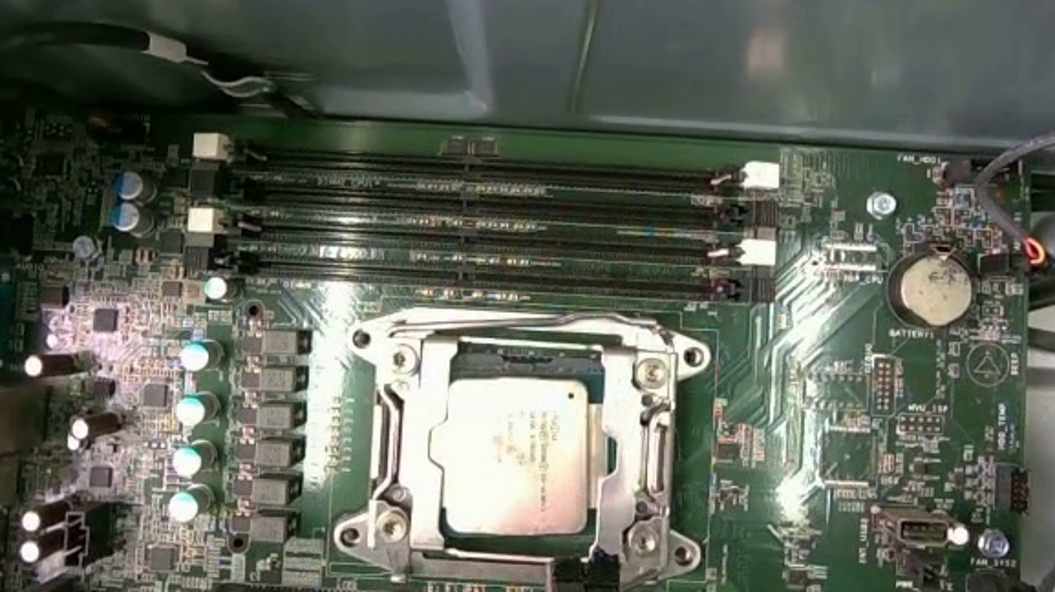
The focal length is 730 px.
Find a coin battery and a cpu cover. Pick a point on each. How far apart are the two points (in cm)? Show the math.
Coin battery: pixel (931, 285), depth: about 20.0 cm
Cpu cover: pixel (646, 439), depth: about 19.9 cm
Gap across the image: about 9.0 cm
Depth gap = 20.0 - 19.9 = 0.1 cm
Total distance = sqrt(gap across the image^2 + depth gap^2) = sqrt(9.0^2 + 0.1^2) = 9.0 cm
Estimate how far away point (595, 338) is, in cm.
20.4
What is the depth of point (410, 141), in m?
0.21
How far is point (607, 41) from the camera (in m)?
0.15
